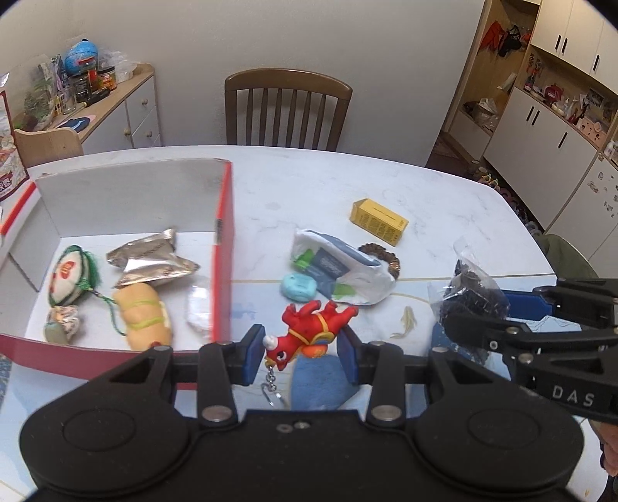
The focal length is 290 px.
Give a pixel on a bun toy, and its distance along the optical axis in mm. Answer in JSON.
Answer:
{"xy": [142, 315], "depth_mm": 225}

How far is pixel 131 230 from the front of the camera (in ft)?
1.091

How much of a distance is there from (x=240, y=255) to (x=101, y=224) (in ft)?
0.656

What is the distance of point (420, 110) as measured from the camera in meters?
1.092

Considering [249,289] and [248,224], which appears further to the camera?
[248,224]

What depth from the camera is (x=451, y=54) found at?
862 mm

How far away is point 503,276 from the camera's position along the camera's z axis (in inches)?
15.52

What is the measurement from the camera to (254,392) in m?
0.246

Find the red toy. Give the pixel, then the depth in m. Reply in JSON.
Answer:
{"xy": [309, 333], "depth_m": 0.140}

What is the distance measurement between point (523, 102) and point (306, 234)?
2.533 metres

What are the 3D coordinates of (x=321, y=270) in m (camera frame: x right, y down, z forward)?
(0.019, 0.008, 0.319)

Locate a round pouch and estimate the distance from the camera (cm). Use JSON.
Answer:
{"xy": [67, 276], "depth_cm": 23.2}

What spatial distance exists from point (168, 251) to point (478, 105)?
9.820 feet

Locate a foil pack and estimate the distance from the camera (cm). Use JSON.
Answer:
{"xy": [151, 263], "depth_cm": 26.6}

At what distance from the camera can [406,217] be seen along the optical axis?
0.440 meters

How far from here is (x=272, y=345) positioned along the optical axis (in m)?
0.140

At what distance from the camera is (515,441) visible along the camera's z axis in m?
0.041

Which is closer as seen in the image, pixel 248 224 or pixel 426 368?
pixel 426 368

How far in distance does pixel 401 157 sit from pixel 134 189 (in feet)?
4.232

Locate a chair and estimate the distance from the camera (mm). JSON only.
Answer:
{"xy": [289, 80], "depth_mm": 860}

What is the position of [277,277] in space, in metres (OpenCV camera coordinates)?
(-0.030, 0.016, 0.333)

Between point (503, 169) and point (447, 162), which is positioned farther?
point (447, 162)
